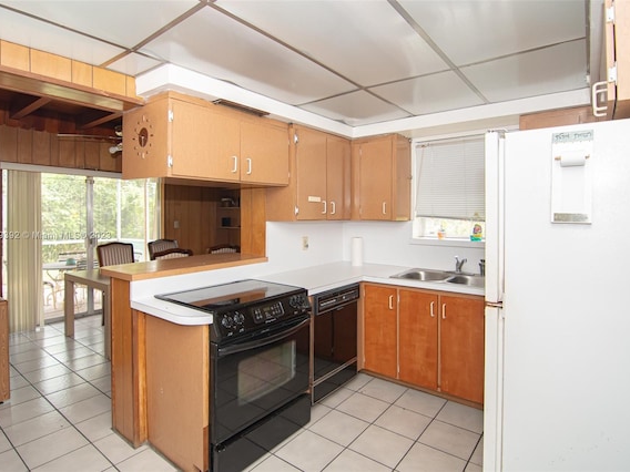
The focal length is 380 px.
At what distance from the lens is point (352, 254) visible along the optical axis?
388 cm

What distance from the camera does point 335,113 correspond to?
3229 millimetres

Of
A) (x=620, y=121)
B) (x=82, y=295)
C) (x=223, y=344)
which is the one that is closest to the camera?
(x=620, y=121)

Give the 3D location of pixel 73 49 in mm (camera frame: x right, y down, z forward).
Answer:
(-1282, -995, 2038)

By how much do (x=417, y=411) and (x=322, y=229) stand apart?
186 centimetres

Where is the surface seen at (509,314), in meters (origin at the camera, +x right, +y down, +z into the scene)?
(0.84, 0.34, 1.61)

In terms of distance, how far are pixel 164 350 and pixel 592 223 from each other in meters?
2.16

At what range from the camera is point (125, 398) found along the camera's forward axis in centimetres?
235

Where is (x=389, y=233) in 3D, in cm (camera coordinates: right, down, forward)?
(77, -3, 384)

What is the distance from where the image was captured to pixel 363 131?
3626 millimetres

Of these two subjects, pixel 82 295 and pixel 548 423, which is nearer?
pixel 548 423

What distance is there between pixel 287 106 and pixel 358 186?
3.63ft

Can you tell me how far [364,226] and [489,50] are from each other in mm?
2234

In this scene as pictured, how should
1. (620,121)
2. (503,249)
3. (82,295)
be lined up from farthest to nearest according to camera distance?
1. (82,295)
2. (503,249)
3. (620,121)

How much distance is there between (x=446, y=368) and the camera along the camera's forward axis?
2807 millimetres

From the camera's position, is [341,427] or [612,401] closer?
[612,401]

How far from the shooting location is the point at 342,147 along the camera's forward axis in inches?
141

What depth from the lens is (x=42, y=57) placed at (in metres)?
2.06

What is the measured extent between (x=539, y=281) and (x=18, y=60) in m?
2.74

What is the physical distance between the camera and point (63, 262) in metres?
5.01

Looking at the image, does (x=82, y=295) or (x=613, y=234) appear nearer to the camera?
(x=613, y=234)

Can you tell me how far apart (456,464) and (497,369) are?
2.73 ft

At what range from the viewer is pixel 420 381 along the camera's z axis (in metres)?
2.94
